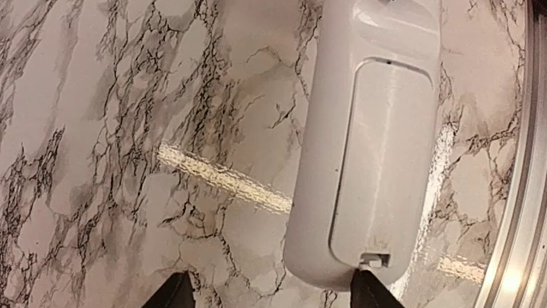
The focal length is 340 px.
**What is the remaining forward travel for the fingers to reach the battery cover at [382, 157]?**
16 mm.

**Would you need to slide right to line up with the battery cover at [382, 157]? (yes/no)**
Yes.

